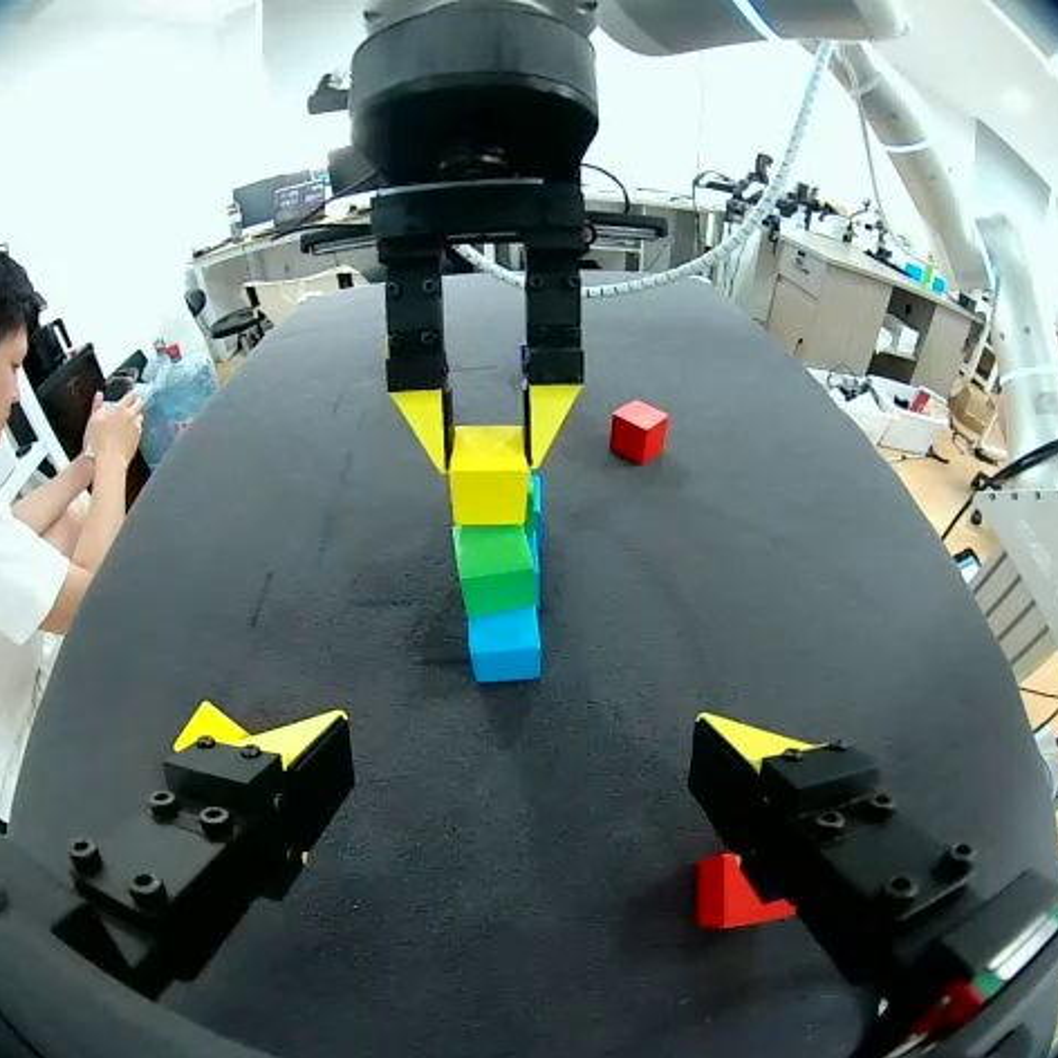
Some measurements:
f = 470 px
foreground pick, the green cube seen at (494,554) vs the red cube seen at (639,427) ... the green cube
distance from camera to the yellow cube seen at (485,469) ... 18.0 centimeters
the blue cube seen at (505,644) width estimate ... 2.9 centimeters
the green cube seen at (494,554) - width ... 3.0 centimeters
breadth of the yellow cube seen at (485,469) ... 3.1 centimeters
